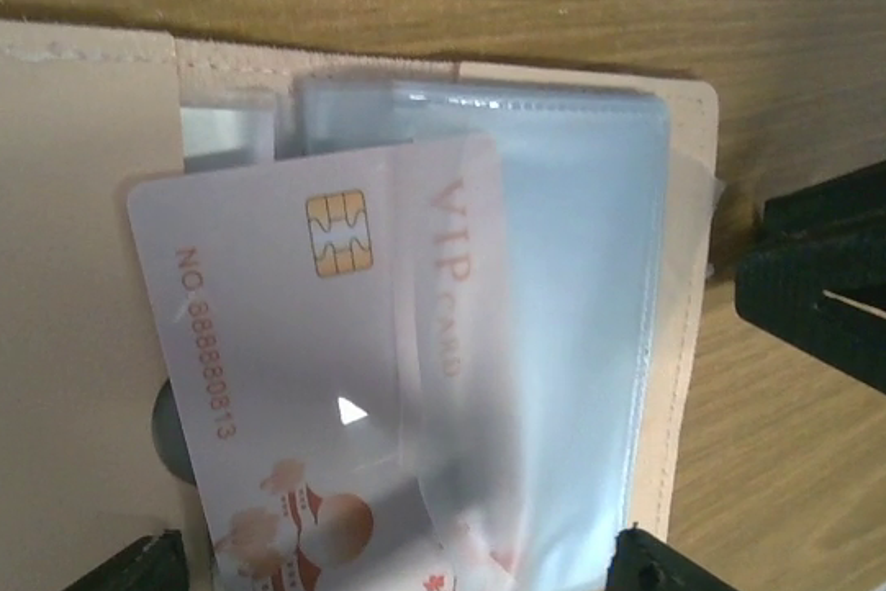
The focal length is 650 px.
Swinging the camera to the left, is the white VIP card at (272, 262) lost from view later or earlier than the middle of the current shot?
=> later
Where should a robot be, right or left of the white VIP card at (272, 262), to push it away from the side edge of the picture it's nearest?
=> left
